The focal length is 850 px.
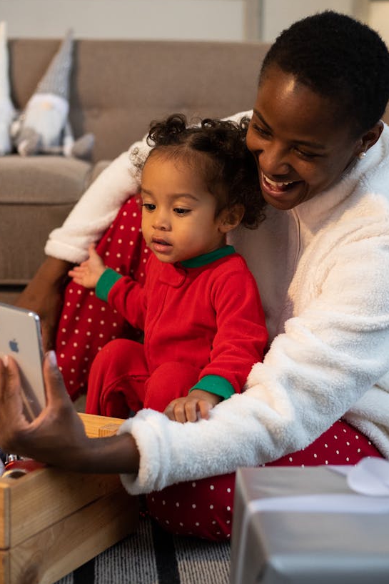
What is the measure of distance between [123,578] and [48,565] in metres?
0.09

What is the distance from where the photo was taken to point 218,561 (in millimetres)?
1045

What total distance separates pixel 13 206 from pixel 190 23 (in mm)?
1640

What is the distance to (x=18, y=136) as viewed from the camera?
2.18 meters

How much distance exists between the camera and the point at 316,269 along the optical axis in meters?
1.12

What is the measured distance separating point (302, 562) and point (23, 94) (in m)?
1.90

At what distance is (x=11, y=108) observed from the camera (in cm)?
225

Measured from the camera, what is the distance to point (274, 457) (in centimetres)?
99

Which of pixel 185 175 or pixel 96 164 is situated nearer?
pixel 185 175

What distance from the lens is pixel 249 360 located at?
1.06 meters

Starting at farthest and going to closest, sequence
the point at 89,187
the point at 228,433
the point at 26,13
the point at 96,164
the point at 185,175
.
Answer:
the point at 26,13, the point at 96,164, the point at 89,187, the point at 185,175, the point at 228,433

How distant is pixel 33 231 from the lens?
5.53ft

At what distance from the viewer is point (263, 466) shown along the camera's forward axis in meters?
1.03

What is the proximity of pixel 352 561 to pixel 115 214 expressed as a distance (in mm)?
902

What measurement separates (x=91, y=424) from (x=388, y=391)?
1.29 ft

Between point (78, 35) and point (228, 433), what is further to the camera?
point (78, 35)

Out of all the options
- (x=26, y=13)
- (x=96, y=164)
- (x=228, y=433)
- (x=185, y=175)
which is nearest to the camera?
(x=228, y=433)

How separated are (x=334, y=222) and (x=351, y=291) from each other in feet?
0.47

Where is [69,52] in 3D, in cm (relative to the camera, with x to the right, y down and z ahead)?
(-34, -64, 226)

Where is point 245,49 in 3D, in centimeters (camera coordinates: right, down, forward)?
(14, -64, 224)

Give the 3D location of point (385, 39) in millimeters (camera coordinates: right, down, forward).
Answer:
(714, -939, 3136)

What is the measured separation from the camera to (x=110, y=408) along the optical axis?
1236 mm

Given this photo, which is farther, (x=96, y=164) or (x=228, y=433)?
(x=96, y=164)
